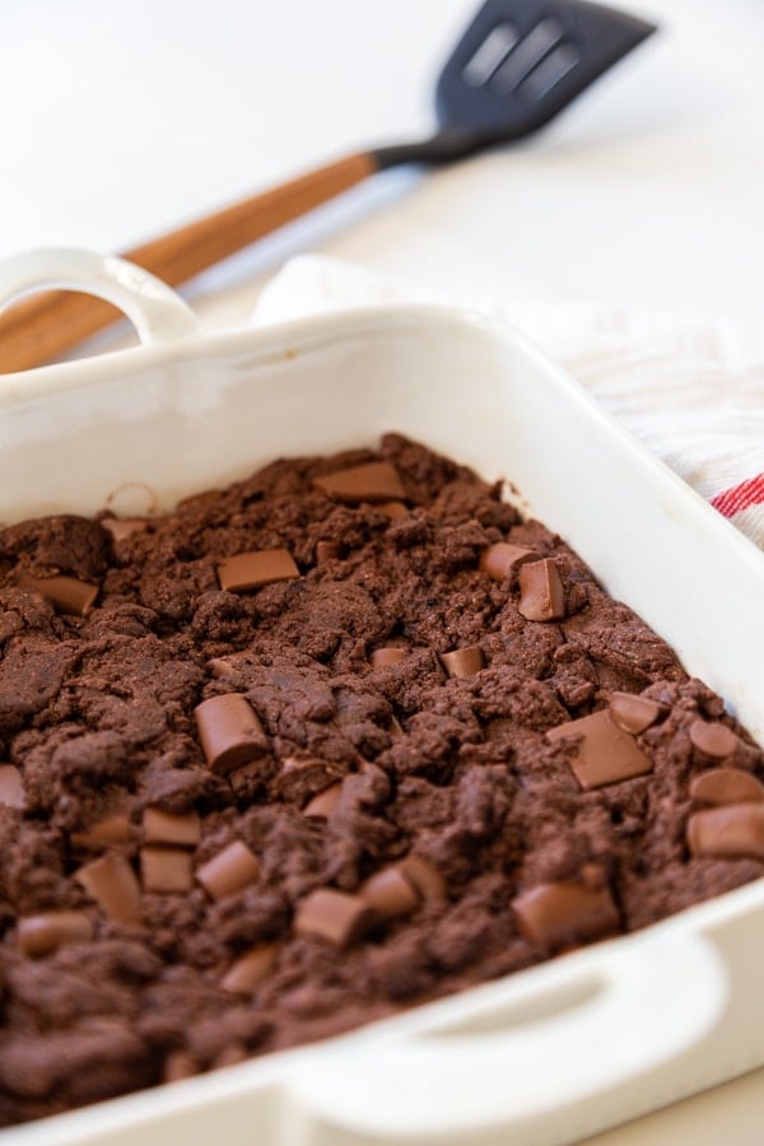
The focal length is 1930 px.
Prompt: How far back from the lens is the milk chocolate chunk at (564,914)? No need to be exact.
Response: Approx. 14 inches.

